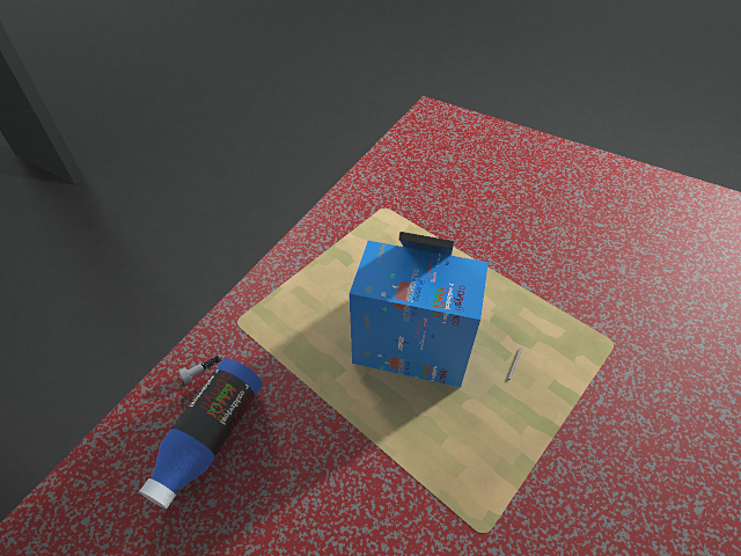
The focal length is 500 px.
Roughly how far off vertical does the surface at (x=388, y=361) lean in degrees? 0 degrees
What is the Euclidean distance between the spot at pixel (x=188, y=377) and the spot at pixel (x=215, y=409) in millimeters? 81 millimetres
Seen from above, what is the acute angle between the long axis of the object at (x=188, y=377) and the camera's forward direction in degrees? 55 degrees
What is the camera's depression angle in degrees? 50 degrees
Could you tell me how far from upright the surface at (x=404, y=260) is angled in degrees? 90 degrees
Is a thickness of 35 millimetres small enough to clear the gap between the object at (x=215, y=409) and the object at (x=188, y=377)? nope
